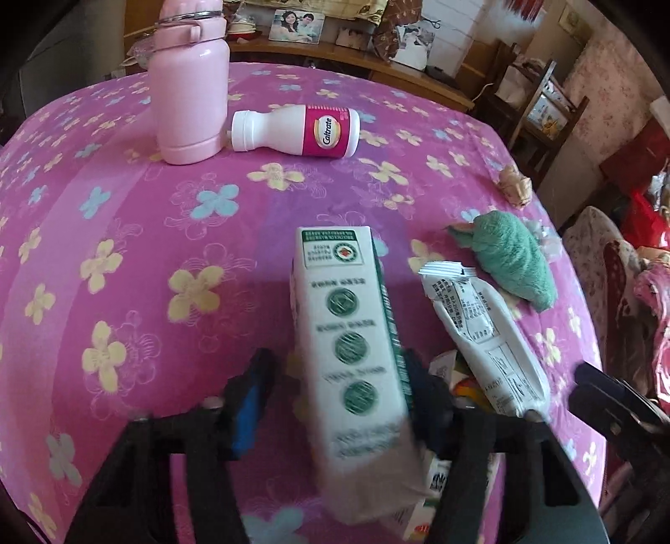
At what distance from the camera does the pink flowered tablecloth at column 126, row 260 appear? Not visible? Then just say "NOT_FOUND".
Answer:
12.9 cm.
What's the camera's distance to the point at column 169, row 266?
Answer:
13.6 cm.
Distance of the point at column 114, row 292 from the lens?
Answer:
11.7 cm.
